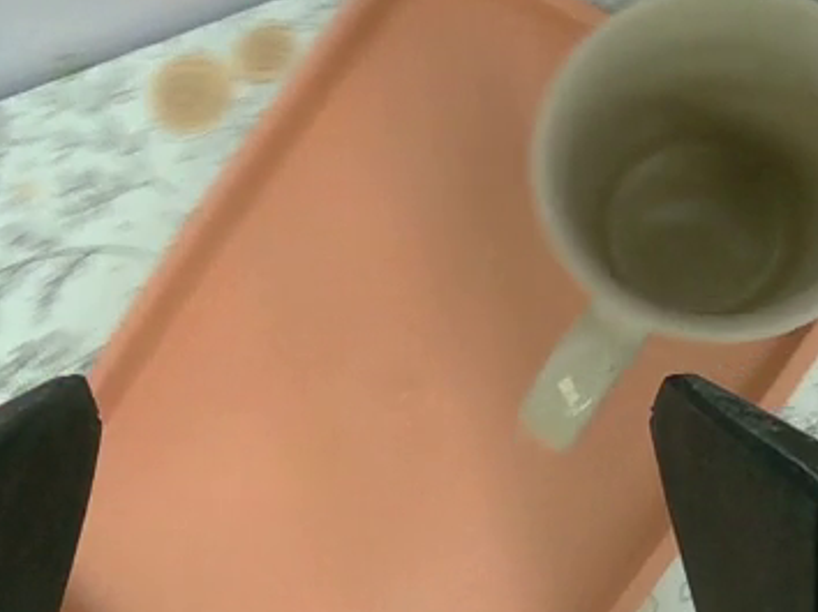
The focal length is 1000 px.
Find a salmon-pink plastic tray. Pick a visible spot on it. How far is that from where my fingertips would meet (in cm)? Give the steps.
Where the fingertips would meet: pixel (373, 393), depth ≈ 14.9 cm
Salmon-pink plastic tray: pixel (366, 576), depth ≈ 40.6 cm
Ahead = object depth − fingertip depth = 40.6 − 14.9 = 25.7 cm
Right of the fingertips ≈ -0.4 cm
Down from the fingertips ≈ 10.6 cm
Distance = √(ahead² + right² + down²) = √(25.7² + (-0.4)² + 10.6²) = 27.8 cm
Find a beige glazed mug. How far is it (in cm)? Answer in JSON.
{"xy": [719, 130], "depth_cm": 35.1}
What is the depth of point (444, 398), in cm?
40.5
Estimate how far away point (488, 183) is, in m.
0.41
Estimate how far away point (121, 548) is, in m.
0.43
